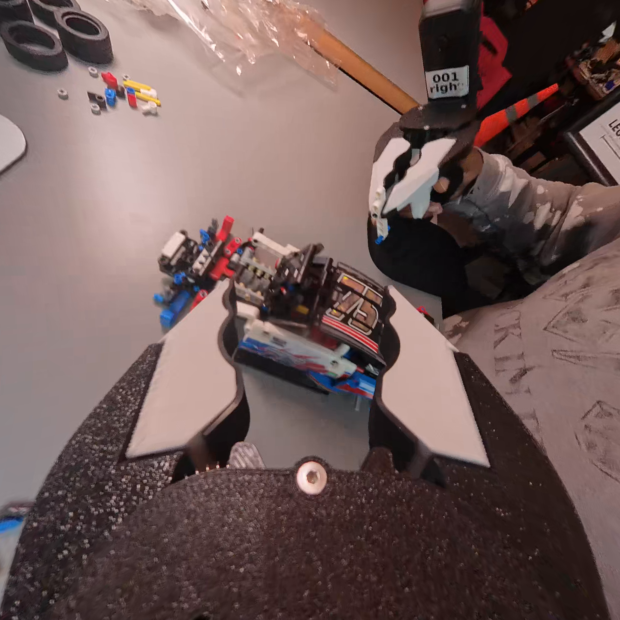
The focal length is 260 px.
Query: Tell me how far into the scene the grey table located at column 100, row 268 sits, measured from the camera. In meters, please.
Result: ~0.211 m.
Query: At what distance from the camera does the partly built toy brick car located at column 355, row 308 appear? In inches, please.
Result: ~8.6 in.
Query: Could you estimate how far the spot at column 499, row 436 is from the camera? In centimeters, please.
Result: ~6.3 cm.
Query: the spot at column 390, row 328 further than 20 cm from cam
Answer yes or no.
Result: No.
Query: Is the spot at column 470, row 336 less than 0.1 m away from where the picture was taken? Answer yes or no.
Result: No.
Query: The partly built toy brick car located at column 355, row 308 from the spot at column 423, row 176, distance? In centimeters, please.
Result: ~13.7 cm.
